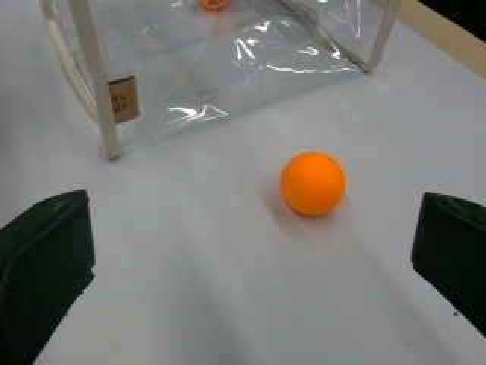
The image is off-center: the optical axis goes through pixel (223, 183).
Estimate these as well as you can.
Give me the signed offset of the small brown label from the camera along each of the axes x right, y down, z forward, in m.
[-0.060, -0.057, 0.198]
Estimate the offset from the camera to the orange ping-pong ball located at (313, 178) in m, expressed along x right, y down, z forward.
[0.053, -0.003, 0.192]
